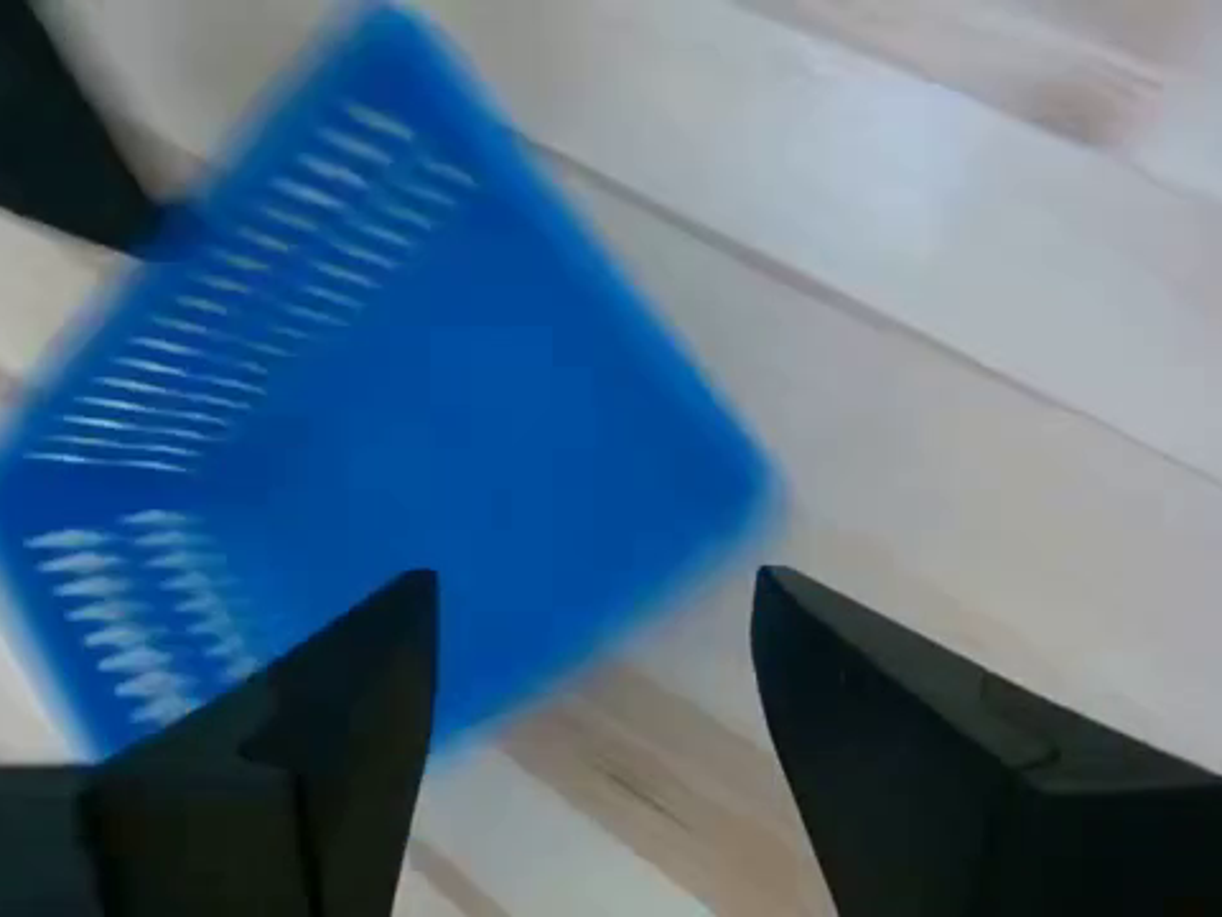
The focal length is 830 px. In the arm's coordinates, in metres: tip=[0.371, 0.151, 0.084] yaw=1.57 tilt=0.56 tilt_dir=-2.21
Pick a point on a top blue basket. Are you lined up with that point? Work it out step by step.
Top blue basket: pixel (372, 393)
Where the gripper would land: (741, 528)
Error right in the image ~ -0.098 m
Error up in the image ~ 0.033 m
Image right, in the arm's axes = (cos(yaw), sin(yaw)) = (cos(1.57), sin(1.57)) = (0.001, 1.000)
Image up, in the arm's axes = (-sin(yaw), cos(yaw)) = (-1.000, 0.001)
Move = error right * image right + error up * image up = -0.098 * (0.001, 1.000) + 0.033 * (-1.000, 0.001) = (-0.033, -0.098) m
New position = tip + move = (0.371, 0.151) + (-0.033, -0.098) = (0.338, 0.053) m
Length of the move = sqrt((-0.033)**2 + (-0.098)**2) = 0.103 m
Lined up (within 0.02 m)? 0.103 >= 0.02, so no
